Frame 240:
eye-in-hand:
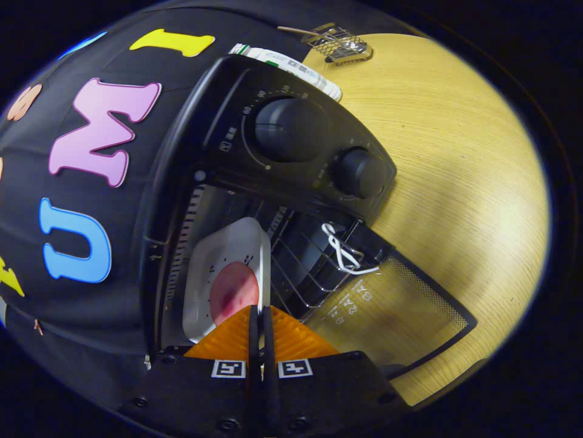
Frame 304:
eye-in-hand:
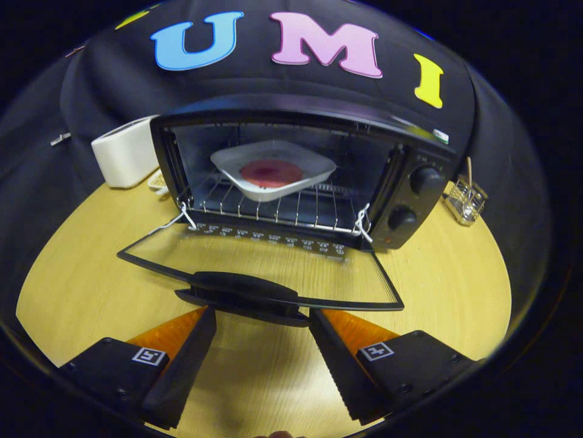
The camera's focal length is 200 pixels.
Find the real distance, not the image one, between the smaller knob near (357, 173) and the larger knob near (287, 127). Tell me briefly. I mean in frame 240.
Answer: ~0.059 m
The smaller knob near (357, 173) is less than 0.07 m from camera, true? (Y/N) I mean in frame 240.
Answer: N
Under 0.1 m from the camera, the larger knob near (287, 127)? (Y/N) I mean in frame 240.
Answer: Y
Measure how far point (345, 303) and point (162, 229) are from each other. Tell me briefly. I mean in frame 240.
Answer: Approximately 0.206 m.
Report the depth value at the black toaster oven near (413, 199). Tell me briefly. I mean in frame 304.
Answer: Somewhere near 0.208 m.
